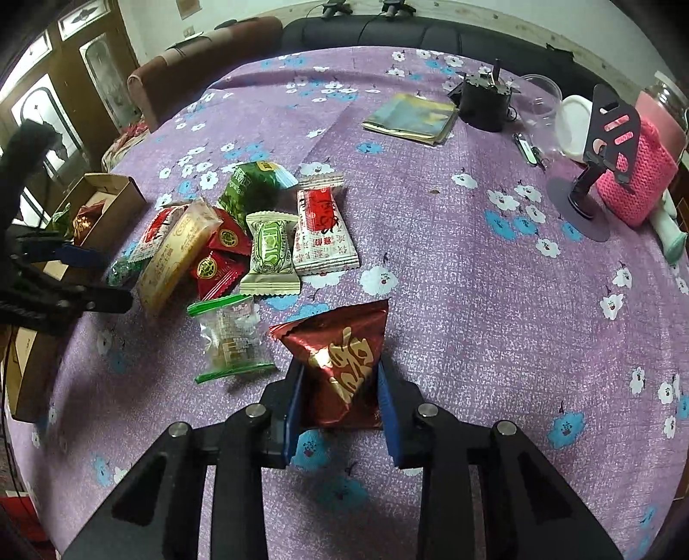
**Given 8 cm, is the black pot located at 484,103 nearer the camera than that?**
No

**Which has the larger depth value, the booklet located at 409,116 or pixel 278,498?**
booklet located at 409,116

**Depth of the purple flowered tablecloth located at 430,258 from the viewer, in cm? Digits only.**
15.0

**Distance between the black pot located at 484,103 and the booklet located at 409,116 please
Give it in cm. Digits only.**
8.8

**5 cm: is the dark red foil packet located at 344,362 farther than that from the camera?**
Yes

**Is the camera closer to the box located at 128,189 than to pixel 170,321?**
No

